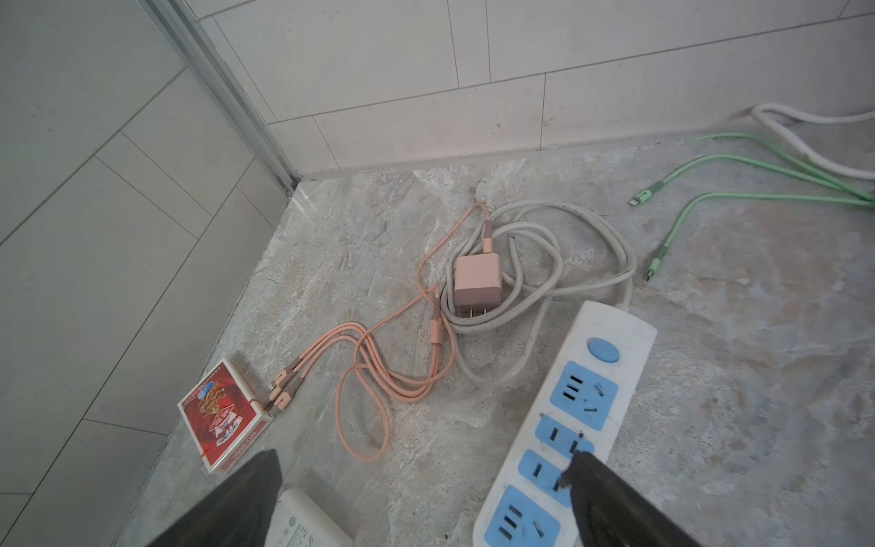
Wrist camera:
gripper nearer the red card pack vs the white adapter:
the white adapter
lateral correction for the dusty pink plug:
right
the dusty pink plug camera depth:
270 mm
